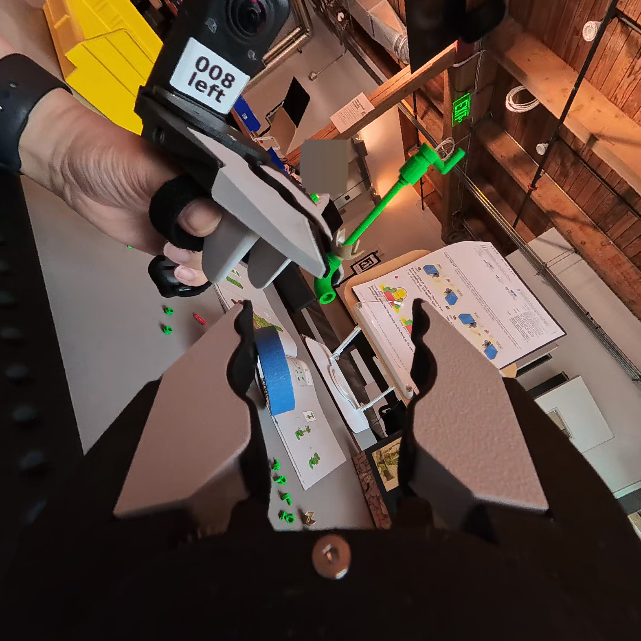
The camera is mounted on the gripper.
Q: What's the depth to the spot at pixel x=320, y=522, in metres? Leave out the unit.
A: 0.350
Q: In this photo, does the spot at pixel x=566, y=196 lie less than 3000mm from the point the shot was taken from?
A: no
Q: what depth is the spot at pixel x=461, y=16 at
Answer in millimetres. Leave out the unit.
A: 3067
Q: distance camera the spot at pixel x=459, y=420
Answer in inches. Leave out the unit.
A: 2.9
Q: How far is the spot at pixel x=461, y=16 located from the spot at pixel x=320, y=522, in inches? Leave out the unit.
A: 168.6
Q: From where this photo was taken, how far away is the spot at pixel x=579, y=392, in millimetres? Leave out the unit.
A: 3642
